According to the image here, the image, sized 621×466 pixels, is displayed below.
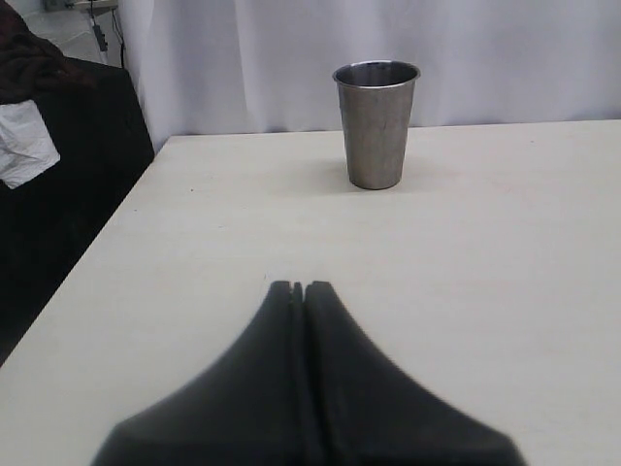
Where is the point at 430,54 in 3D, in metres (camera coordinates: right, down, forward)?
(0.157, -0.201, 0.619)

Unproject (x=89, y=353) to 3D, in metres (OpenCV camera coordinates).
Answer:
(-0.162, 0.105, 0.357)

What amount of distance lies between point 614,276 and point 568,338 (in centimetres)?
9.0

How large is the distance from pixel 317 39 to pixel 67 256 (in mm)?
400

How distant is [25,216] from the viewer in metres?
0.506

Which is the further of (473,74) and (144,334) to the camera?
(473,74)

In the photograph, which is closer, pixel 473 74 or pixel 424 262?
pixel 424 262

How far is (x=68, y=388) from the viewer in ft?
1.088

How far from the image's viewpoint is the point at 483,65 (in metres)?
0.625

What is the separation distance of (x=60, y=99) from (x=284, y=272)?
12.54 inches

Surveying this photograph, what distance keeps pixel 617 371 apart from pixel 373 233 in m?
0.219

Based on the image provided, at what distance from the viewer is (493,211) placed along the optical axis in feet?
1.592

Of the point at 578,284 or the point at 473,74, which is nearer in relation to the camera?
the point at 578,284

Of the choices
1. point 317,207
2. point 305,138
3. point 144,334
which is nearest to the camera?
point 144,334

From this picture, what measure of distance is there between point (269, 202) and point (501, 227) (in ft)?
0.781

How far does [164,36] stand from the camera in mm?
598

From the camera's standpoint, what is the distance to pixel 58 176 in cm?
53.2

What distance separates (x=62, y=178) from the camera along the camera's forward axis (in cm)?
53.5

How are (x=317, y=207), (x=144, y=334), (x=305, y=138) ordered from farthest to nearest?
(x=305, y=138)
(x=317, y=207)
(x=144, y=334)

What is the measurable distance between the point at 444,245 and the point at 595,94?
0.373m

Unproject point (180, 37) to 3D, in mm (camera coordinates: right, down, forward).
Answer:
(-160, -217, 601)

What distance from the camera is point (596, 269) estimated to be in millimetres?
398

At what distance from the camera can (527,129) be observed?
0.642m
